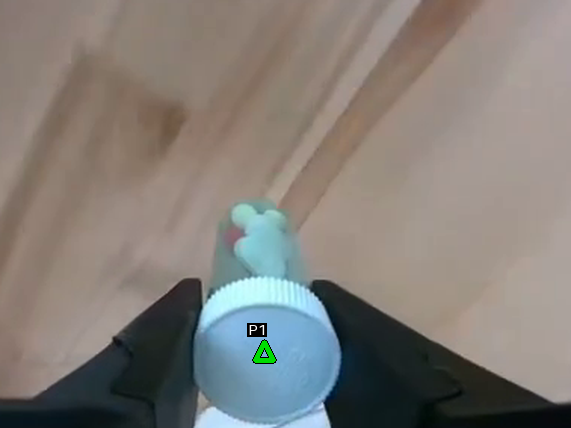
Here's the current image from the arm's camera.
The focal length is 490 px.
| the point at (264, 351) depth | 81 mm |
